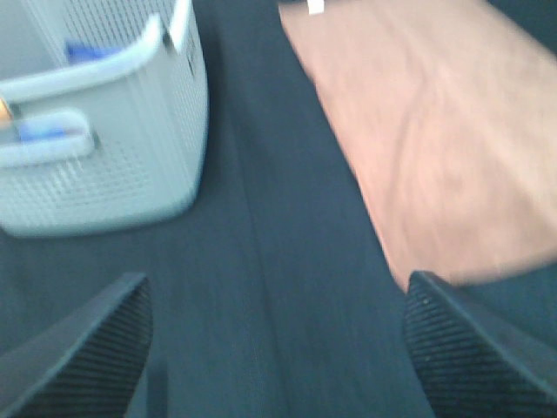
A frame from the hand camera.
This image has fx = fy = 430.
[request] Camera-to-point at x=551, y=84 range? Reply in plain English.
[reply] Looks like 559 mm.
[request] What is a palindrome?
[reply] A palindrome is a word or phrase that reads the same forwards and backwards.
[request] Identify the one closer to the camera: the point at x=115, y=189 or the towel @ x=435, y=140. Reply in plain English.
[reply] Should be the point at x=115, y=189.
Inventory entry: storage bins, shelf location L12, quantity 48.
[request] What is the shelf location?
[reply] L12
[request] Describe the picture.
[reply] A pale plastic basket holding a few items and a flat peach-pink cloth are on a dark surface, with two dark gripper fingers at the bottom edge.
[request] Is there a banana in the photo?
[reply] No, there is no banana in view.
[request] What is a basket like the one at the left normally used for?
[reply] Holding and carrying items
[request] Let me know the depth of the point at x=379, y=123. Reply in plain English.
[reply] That's 545 mm.
